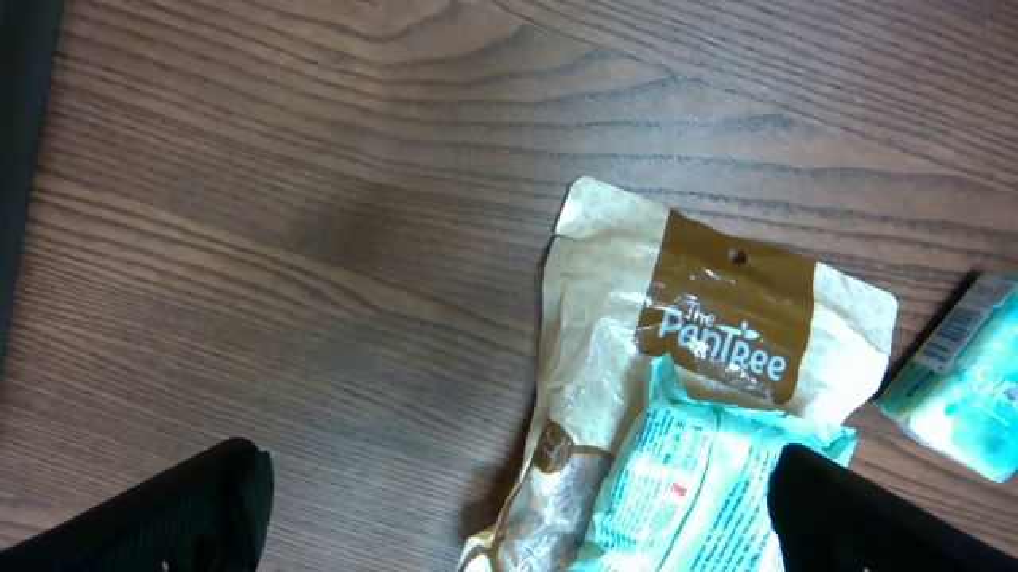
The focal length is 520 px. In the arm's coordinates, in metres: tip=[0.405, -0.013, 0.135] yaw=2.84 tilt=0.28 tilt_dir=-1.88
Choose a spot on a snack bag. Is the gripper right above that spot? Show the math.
Snack bag: pixel (700, 391)
Where the gripper would land: (508, 308)
Error right in the picture ≈ 0.077 m
Error up in the picture ≈ -0.026 m
Picture right, in the arm's axes = (cos(yaw), sin(yaw)) = (cos(2.84), sin(2.84)) = (-0.955, 0.297)
Picture up, in the arm's axes = (-sin(yaw), cos(yaw)) = (-0.297, -0.955)
Move = error right × picture right + error up × picture up = 0.077 × (-0.955, 0.297) + (-0.026) × (-0.297, -0.955) = (-0.066, 0.048) m
Target = tip + move = (0.405, -0.013) + (-0.066, 0.048) = (0.339, 0.035) m
Length of the move = √((-0.066)² + 0.048²) = 0.082 m
Lined up (within 0.02 m)? 0.082 ≥ 0.02, so no
